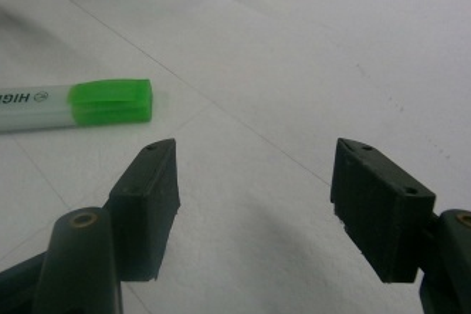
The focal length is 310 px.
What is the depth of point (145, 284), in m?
0.121
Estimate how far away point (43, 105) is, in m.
0.159
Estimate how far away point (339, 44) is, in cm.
21.2
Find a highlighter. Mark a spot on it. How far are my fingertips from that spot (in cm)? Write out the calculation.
Where the fingertips would meet: at (252, 162), depth ≈ 11.2 cm
Highlighter: at (41, 105), depth ≈ 15.9 cm
Forward = object depth - fingertip depth = 15.9 - 11.2 = 4.7 cm
Right of the fingertips ≈ -10.5 cm
Down from the fingertips ≈ -2.7 cm
Total distance = √(forward² + right² + down²) = √(4.7² + (-10.5)² + (-2.7)²) = 11.8 cm
